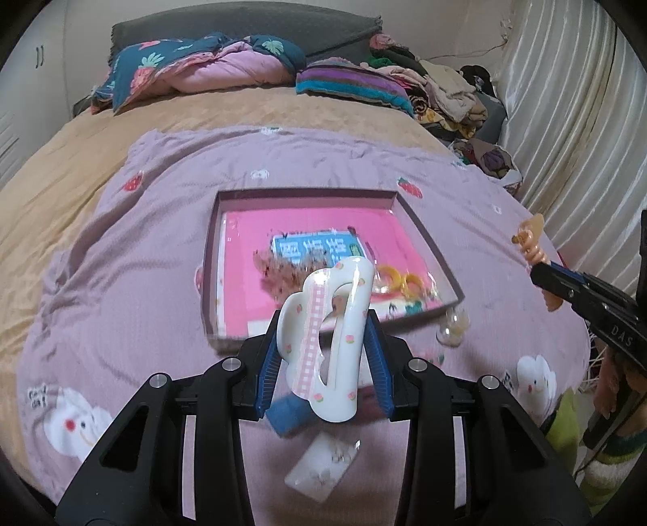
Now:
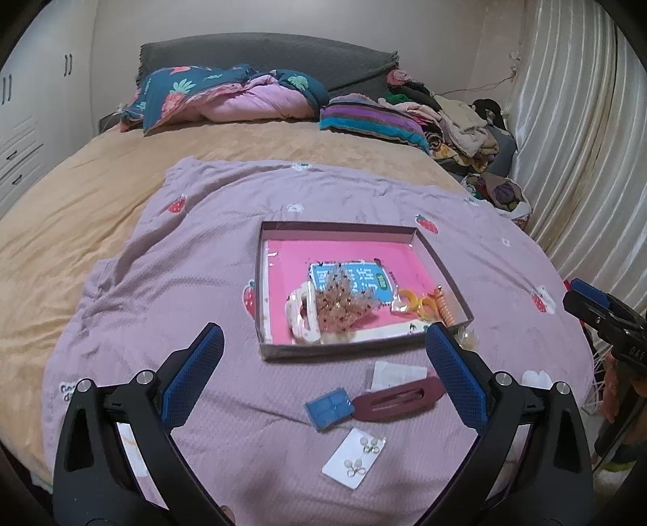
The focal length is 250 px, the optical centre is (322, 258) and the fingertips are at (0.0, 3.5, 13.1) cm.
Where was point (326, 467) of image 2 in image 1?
[289, 479]
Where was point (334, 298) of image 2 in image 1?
[295, 275]
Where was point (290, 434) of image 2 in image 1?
[245, 442]
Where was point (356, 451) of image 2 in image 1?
[324, 460]
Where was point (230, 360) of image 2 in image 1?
[180, 355]
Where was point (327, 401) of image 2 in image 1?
[285, 405]
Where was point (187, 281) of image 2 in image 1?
[137, 265]
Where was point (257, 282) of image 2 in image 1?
[208, 261]
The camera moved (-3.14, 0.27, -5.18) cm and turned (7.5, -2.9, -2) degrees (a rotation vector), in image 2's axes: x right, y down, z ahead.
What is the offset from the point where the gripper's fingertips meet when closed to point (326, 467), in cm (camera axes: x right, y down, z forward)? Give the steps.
Same point in image 1: (289, 479)
Lens distortion: too large to triangulate
Estimated depth ≈ 17.4 cm
Right of the camera ≈ 0.3 cm
Down from the camera ≈ 19.9 cm
Offset = (right, down, depth) - fingertips = (0.3, 19.9, 17.4) - (0.0, 3.5, 13.1) = (0.3, 16.4, 4.3) cm
Between the fingers? no
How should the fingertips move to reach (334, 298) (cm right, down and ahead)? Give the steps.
Same point in image 1: (295, 275)
Lens distortion: small
Corrected for the turn = (295, 275) rotated by (-7.5, 2.9, 2) degrees = (306, 307)
Shift in x = 306 - 334 = -28 px
Pixels from centre = 306 - 322 = -16 px
Depth = (focal length * move right - pixels from centre * move ahead) / shift = (250 * (-3.14) - (-16) * (-5.18)) / (-28) = (-785 - 82.88) / (-28) = -867.88 / (-28) = 31.0 cm
Right of the camera = (x - centre x) * depth / focal length = (334 - 322) * 31.0 / 250 = 1.5 cm
Down from the camera = (y - centre y) * depth / focal length = (298 - 258) * 31.0 / 250 = 5.0 cm
Offset = (right, down, depth) - fingertips = (1.5, 5.0, 31.0) - (0.0, 3.5, 13.1) = (1.5, 1.5, 17.9) cm
Between the fingers? no
